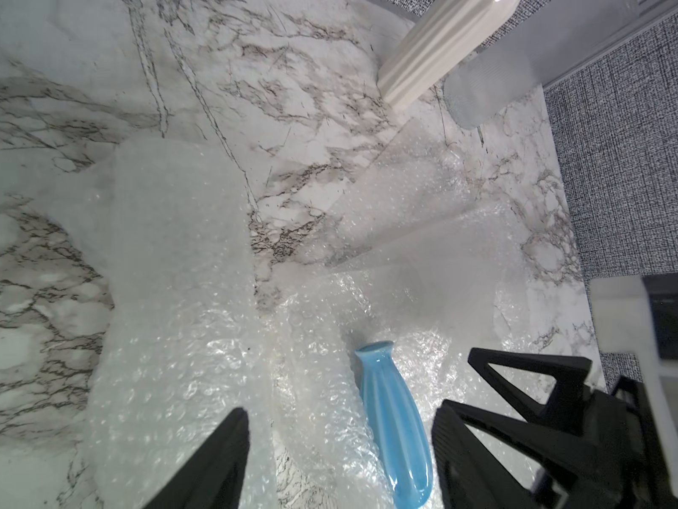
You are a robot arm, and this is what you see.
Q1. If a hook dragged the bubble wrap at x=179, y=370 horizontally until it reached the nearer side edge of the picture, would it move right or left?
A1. Left.

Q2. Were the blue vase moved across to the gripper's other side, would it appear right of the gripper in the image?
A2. No.

